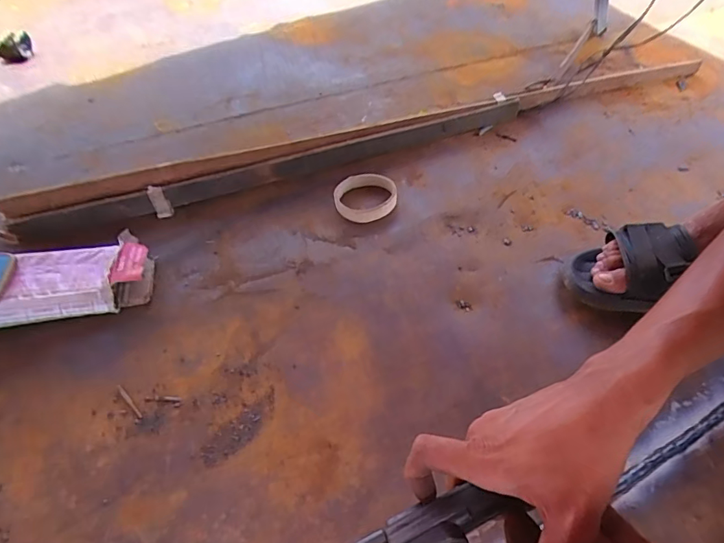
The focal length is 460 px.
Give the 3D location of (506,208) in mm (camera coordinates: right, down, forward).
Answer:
(210, -91, 649)

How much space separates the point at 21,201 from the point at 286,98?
0.455m

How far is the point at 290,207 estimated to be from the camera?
68.3cm

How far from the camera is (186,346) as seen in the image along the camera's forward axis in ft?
1.713

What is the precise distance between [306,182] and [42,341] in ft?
1.250

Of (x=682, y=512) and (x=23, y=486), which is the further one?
(x=23, y=486)

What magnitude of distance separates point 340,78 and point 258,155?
363mm

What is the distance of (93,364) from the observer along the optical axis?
0.517 meters

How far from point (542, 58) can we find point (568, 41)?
0.355ft

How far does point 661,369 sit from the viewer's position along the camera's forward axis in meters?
0.267

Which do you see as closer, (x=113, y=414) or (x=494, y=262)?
(x=113, y=414)

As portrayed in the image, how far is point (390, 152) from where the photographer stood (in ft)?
2.434

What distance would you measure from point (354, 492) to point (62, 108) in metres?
0.889

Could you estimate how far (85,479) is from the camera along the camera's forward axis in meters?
0.438

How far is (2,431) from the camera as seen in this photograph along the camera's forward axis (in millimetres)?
473

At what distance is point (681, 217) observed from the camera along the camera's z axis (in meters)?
0.634

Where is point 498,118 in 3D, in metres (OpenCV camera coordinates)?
(0.242, -0.270, 0.795)

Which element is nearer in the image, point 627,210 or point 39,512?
point 39,512

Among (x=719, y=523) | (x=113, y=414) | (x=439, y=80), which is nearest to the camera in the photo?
(x=719, y=523)

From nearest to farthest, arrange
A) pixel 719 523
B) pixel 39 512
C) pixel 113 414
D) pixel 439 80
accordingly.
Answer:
pixel 719 523, pixel 39 512, pixel 113 414, pixel 439 80

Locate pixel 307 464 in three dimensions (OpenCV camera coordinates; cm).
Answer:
(-4.9, 17.8, 43.1)

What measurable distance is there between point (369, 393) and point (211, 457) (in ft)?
0.511

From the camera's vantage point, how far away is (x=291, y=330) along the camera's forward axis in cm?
53.1
